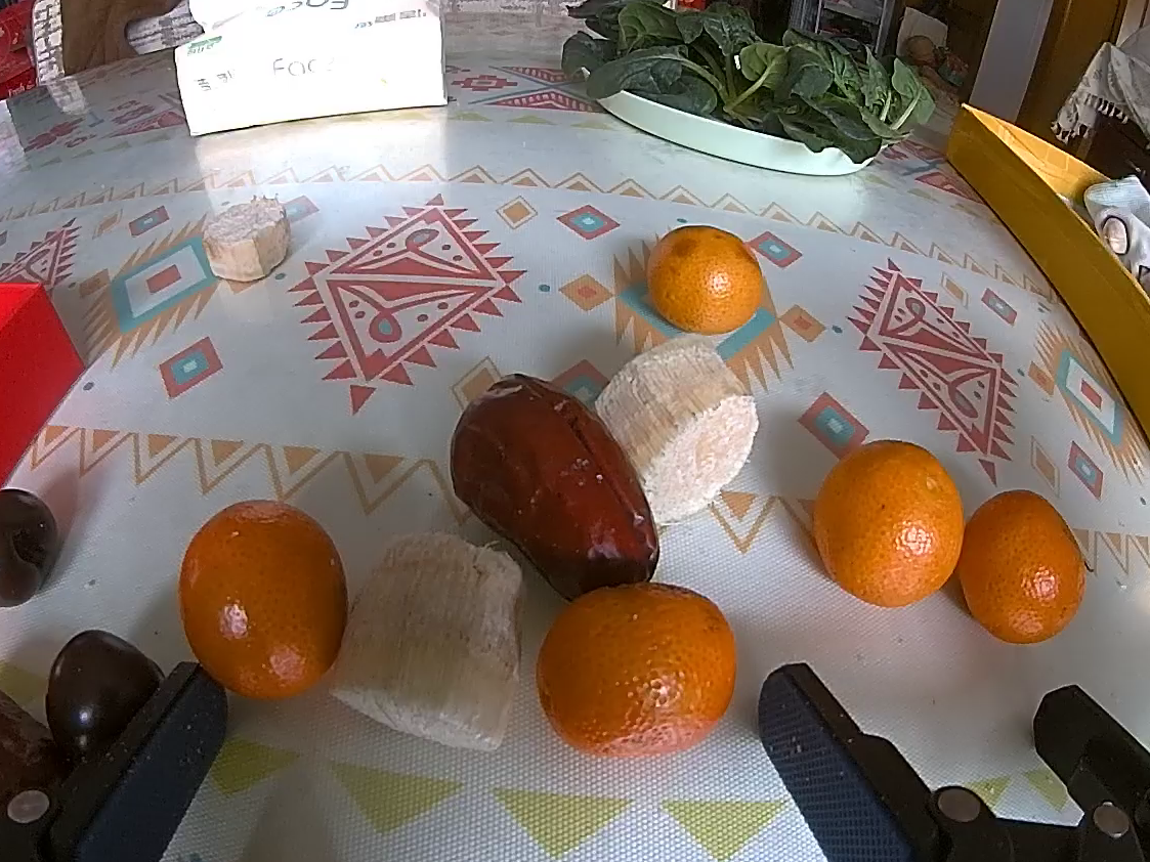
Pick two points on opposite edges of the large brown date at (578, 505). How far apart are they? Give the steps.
Physical span ≈ 4.5 cm
Endpoints: (470, 403), (652, 574)
Span in the image = √((652 − 470)² + (574 − 403)²) = 250 px
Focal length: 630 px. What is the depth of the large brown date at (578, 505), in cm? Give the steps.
Distance from the camera = focal length × physical span / span in the image = 630 × 4.5 / 250 = 11.3 cm
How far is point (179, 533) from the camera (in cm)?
13.1
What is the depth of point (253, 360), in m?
0.16
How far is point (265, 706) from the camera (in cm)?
10.8
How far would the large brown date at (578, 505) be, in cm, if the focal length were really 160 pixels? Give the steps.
Distance from the camera = focal length × physical span / span in the image = 160 × 4.5 / 250 = 2.9 cm
